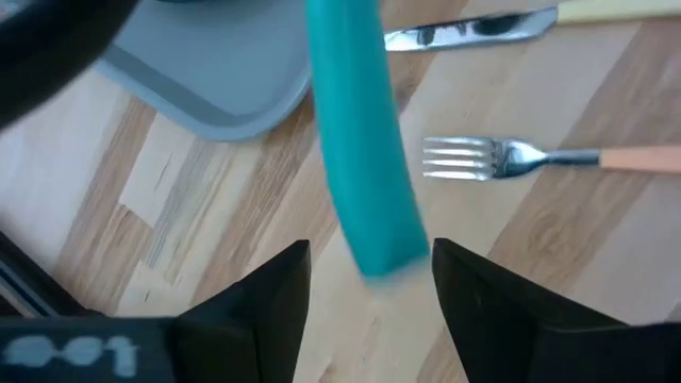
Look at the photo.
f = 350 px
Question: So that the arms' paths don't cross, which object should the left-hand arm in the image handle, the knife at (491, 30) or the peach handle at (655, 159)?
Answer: the knife

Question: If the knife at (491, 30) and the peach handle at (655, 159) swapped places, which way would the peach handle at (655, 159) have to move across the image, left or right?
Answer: left

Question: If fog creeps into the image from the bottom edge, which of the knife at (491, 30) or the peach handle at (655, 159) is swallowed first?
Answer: the peach handle

